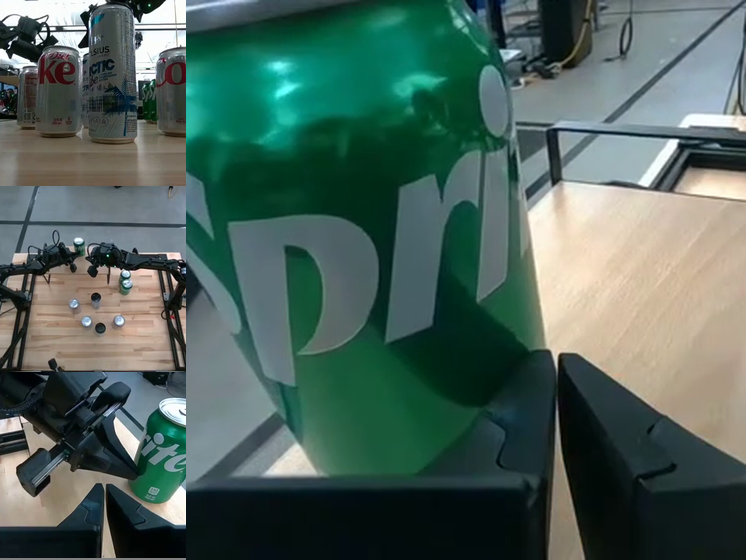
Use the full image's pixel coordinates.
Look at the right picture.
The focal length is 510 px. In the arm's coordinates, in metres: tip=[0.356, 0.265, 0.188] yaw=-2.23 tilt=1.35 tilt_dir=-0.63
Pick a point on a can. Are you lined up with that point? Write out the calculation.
Can: pixel (333, 233)
Where the gripper would land if lowered vertically: (575, 497)
Gap right in the picture ≈ -0.030 m
Gap up in the picture ≈ -0.013 m (as if seen from straight overhead; perspective puts the point's pixel above the landing spot)
Picture right, in the arm's axes = (cos(yaw), sin(yaw)) = (cos(-2.23), sin(-2.23)) = (-0.612, -0.790)
Picture up, in the arm's axes = (-sin(yaw), cos(yaw)) = (0.790, -0.612)
Move = gap right × picture right + gap up × picture up = -0.030 × (-0.612, -0.790) + (-0.013) × (0.790, -0.612) = (0.008, 0.032) m
Goal = tip + move = (0.356, 0.265) + (0.008, 0.032) = (0.364, 0.297) m
Distance to move = √(0.008² + 0.032²) = 0.033 m
Lined up (within 0.02 m)? 0.033 ≥ 0.02, so no
